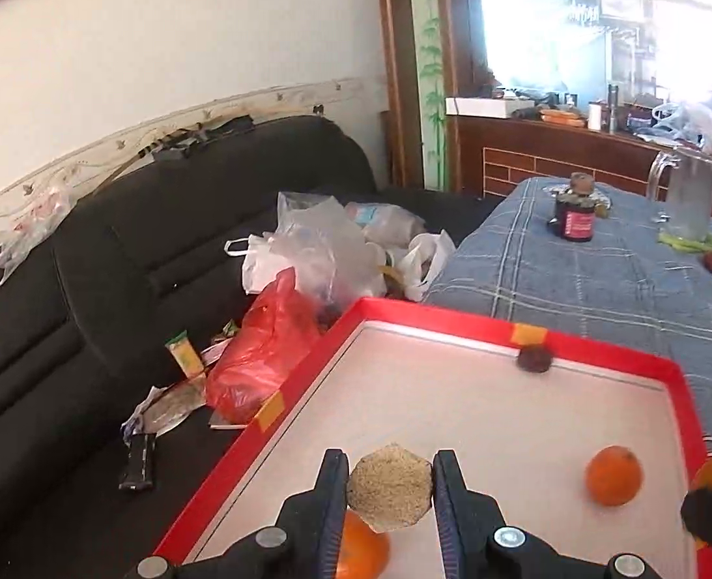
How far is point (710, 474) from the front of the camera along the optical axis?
0.085m

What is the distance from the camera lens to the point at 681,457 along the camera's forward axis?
177 millimetres

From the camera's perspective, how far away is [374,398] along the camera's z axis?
256 millimetres

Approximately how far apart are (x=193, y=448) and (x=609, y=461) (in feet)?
2.304

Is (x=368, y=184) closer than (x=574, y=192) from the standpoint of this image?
No

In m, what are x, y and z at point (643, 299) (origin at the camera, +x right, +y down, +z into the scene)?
(0.299, -0.002, 0.345)

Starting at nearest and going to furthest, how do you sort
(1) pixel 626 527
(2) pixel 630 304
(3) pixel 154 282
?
(1) pixel 626 527 → (2) pixel 630 304 → (3) pixel 154 282

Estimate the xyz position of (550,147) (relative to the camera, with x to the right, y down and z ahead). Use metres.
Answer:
(0.568, -0.451, 1.063)

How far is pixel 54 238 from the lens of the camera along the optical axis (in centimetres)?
70.6

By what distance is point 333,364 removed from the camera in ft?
0.939

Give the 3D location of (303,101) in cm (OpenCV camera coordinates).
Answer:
(-20.6, -71.4, 139.5)

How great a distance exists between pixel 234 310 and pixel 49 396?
0.506m

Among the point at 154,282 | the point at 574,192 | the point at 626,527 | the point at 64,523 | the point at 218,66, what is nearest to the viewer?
the point at 626,527

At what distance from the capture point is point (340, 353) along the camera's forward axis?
0.296 meters

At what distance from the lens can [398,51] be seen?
1.332m

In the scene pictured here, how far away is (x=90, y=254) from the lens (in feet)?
2.498

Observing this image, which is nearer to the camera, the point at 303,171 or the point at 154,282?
the point at 154,282

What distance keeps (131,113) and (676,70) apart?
62.85 inches

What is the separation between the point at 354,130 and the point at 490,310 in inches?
56.10

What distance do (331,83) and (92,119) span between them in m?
0.919

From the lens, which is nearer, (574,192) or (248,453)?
(248,453)

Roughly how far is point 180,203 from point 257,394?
0.566m

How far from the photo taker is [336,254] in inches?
29.91
